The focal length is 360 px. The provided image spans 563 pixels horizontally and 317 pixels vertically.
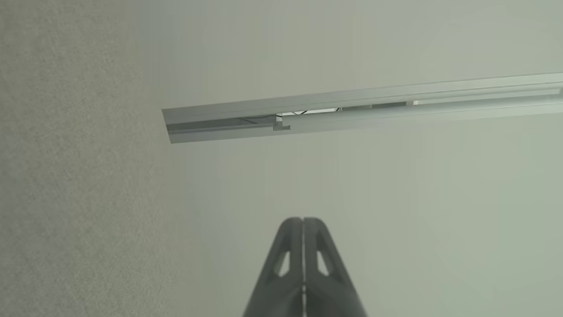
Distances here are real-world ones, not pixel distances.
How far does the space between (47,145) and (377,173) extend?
604 millimetres

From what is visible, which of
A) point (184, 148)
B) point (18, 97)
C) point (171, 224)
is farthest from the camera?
point (184, 148)

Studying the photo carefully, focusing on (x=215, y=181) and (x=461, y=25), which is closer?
(x=461, y=25)

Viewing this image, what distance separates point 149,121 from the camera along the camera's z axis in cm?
35.1

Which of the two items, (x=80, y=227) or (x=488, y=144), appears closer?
(x=80, y=227)

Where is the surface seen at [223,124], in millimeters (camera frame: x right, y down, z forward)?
(-106, -61, 698)

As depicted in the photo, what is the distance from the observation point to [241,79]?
675 millimetres

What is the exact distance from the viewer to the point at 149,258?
30.0 cm

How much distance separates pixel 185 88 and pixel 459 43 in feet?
1.61

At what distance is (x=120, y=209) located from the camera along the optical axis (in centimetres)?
26.8

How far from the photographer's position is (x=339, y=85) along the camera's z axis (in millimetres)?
667

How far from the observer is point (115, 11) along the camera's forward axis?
313mm

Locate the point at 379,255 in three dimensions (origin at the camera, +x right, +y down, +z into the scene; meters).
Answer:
(0.217, 0.213, 0.765)

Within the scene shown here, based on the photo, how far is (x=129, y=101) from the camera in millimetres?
312

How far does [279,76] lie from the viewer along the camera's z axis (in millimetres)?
667

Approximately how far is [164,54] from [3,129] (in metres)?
0.54

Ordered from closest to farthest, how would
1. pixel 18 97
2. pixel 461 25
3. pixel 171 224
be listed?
pixel 18 97 → pixel 171 224 → pixel 461 25

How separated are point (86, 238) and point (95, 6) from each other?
0.17 m

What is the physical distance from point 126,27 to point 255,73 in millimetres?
352

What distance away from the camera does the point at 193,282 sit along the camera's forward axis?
1.295 ft

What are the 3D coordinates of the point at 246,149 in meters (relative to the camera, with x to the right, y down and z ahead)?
(-0.066, -0.014, 0.712)

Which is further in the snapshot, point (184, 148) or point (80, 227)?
point (184, 148)

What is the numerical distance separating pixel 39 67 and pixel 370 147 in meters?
0.58
